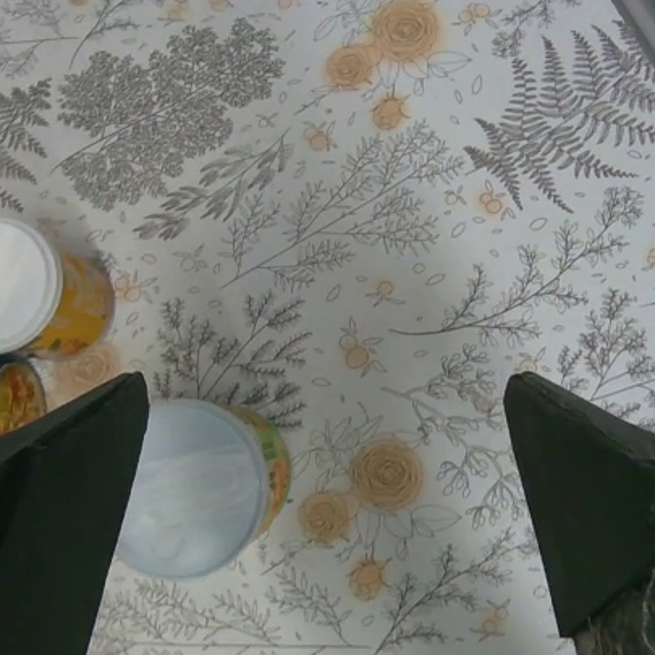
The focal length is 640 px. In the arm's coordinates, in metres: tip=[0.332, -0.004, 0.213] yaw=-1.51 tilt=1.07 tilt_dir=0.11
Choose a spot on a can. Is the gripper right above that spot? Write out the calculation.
Can: at (7, 291)
Going straight down, the gripper lands at: (368, 413)
Offset right in the picture ≈ -0.168 m
Offset up in the picture ≈ 0.056 m
Picture right, in the arm's axes = (cos(yaw), sin(yaw)) = (cos(-1.51), sin(-1.51)) = (0.061, -0.998)
Picture up, in the arm's axes = (-sin(yaw), cos(yaw)) = (0.998, 0.061)
Move = offset right × picture right + offset up × picture up = -0.168 × (0.061, -0.998) + 0.056 × (0.998, 0.061) = (0.046, 0.171) m
New position = tip + move = (0.332, -0.004) + (0.046, 0.171) = (0.378, 0.167) m
Length of the move = √(0.046² + 0.171²) = 0.177 m
Lined up (within 0.02 m)? 0.177 ≥ 0.02, so no
